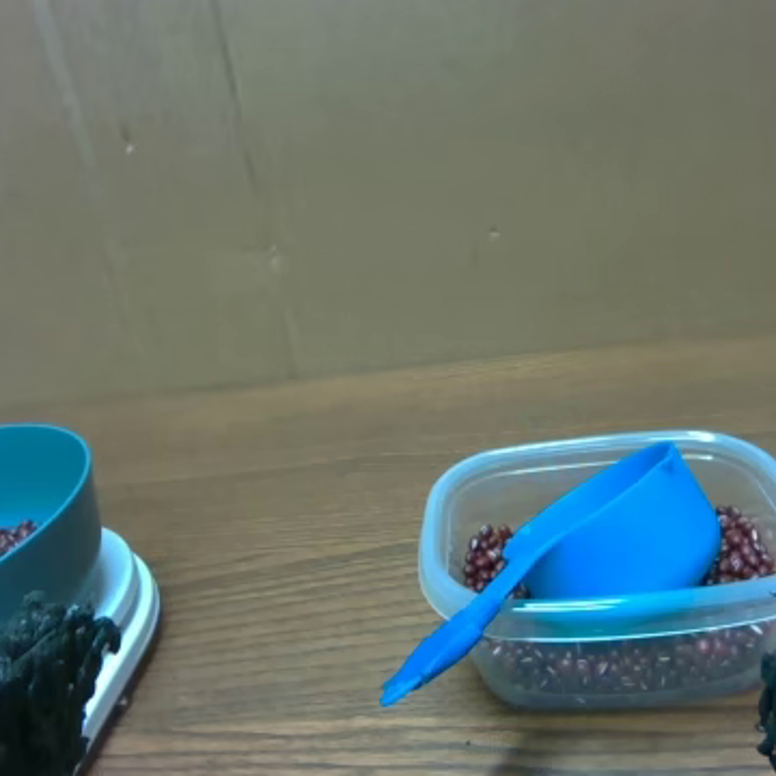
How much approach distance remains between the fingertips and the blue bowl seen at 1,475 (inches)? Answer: Estimated 10.0 in.
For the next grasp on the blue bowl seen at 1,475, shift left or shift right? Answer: Left, judging by the image.
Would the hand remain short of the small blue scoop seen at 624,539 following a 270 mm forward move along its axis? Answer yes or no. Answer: no
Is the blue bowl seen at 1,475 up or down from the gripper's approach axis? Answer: For pointing at the blue bowl seen at 1,475, the required vertical shift in the tool frame is down.
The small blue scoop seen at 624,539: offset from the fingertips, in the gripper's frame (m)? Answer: It's 0.066 m to the right, 0.088 m down and 0.139 m forward in the gripper's frame.
